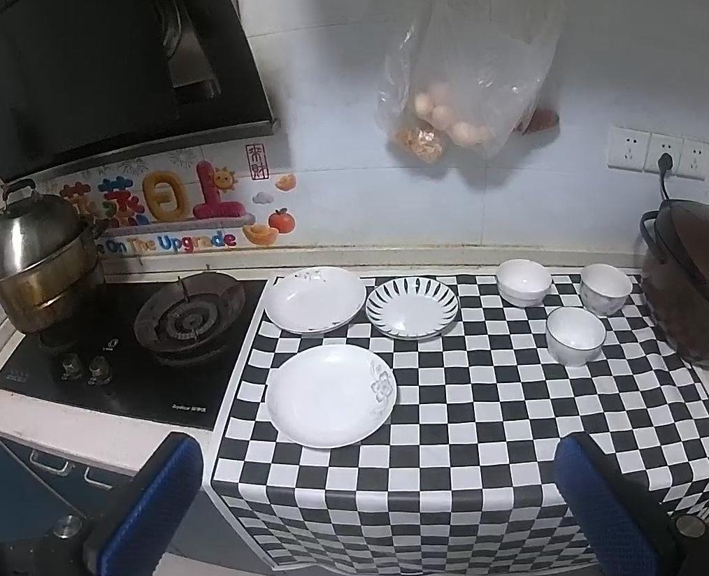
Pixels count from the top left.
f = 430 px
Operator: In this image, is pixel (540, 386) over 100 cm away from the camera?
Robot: no
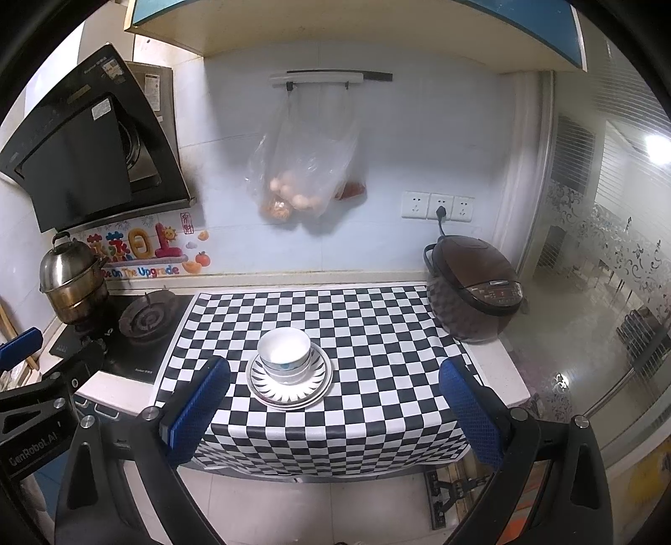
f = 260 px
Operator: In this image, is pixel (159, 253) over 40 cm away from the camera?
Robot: yes
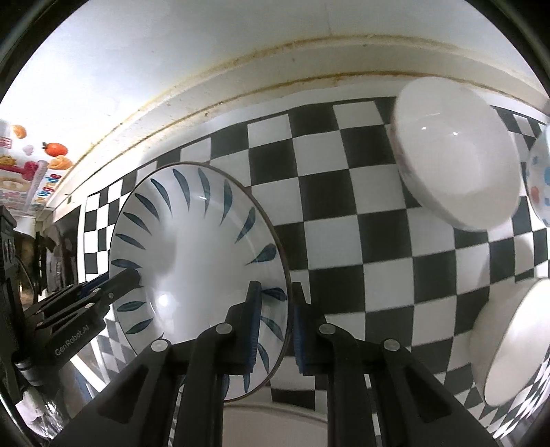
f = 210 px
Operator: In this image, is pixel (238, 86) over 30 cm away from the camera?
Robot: no
